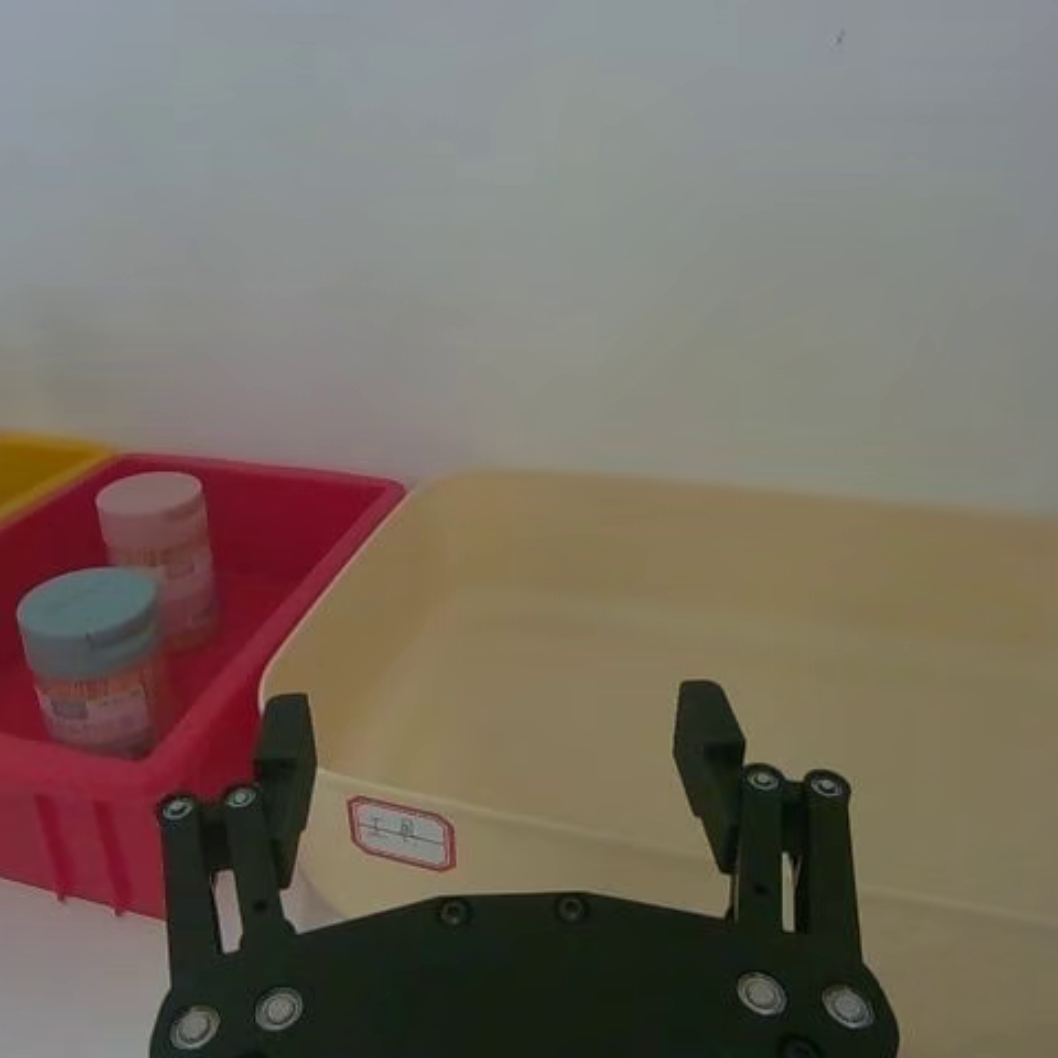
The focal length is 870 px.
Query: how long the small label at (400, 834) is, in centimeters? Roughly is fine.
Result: I make the small label at (400, 834) about 3 cm.
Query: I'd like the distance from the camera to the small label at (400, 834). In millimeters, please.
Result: Around 232 mm.
